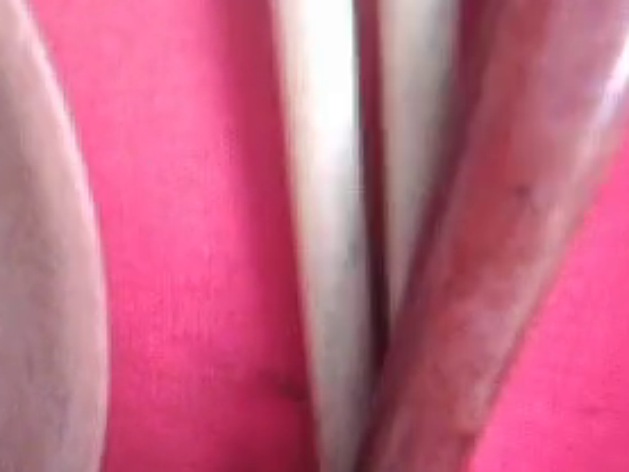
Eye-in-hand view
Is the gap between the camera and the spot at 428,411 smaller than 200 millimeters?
yep
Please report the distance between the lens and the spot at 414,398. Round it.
approximately 10 centimeters
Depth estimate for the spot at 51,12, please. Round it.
approximately 9 centimeters
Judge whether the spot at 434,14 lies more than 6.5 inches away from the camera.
nope
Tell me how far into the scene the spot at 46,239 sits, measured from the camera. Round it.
approximately 10 centimeters
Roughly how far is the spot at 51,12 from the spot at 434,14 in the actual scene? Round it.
approximately 3 centimeters
